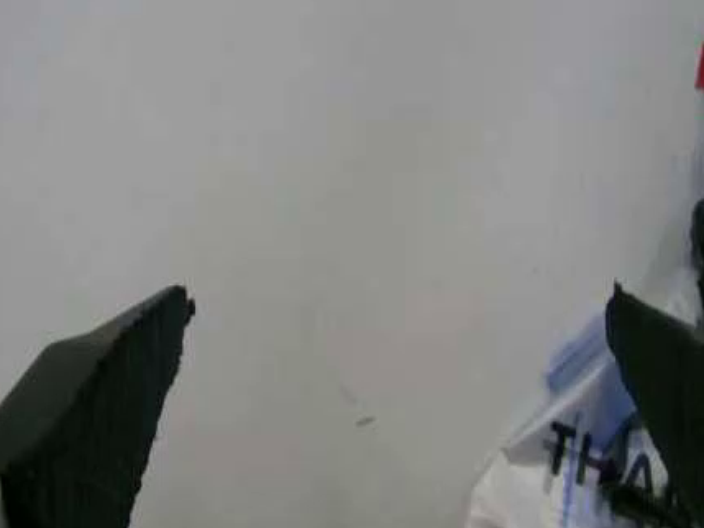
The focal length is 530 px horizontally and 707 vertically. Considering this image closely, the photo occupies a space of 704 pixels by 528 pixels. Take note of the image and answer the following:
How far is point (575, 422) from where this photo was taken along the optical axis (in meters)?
0.387

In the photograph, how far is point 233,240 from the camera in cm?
36.4

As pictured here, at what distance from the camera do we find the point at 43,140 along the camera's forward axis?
0.341m

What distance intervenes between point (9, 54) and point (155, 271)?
13.2 centimetres

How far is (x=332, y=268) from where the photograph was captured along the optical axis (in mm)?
376

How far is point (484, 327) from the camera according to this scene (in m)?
0.396

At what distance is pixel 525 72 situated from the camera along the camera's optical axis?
387 millimetres

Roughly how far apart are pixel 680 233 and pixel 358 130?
257 mm

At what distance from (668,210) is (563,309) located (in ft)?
0.328

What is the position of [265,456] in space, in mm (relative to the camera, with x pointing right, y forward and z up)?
(-62, 377, -104)

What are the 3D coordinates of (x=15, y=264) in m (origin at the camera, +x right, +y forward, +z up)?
(-0.218, 0.343, -0.001)

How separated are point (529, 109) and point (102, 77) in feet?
0.953

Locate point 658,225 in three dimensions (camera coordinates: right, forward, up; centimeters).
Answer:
(23.5, 41.0, 2.2)

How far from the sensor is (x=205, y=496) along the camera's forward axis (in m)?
0.372

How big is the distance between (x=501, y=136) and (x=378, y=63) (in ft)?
0.319

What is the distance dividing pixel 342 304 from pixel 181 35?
17.0 centimetres

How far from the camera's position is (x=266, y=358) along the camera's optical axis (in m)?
0.373

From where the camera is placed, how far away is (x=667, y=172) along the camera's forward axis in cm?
40.8
